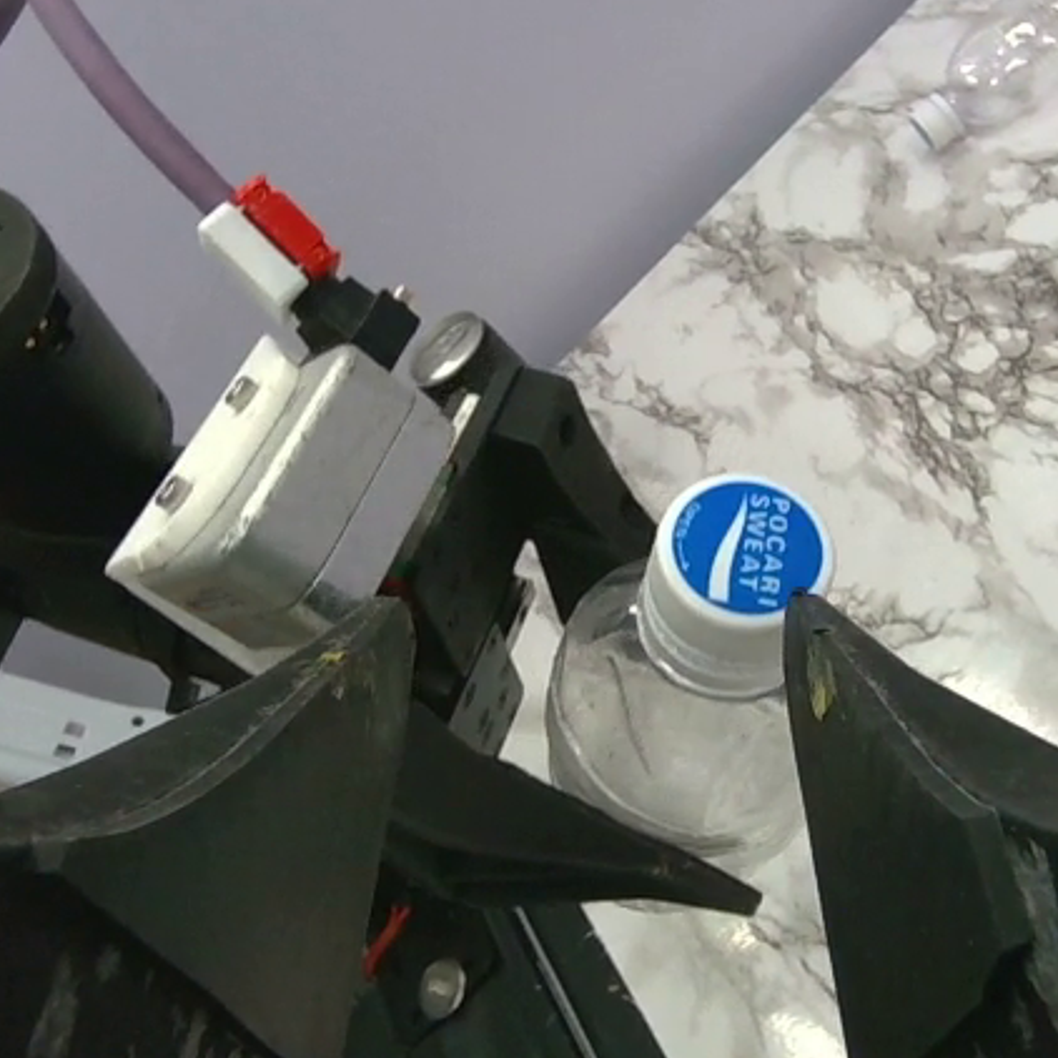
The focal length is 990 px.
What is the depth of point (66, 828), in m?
0.068
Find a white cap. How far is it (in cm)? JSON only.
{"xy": [740, 542], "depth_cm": 15.8}
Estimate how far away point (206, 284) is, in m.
0.644
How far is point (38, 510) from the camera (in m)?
0.199
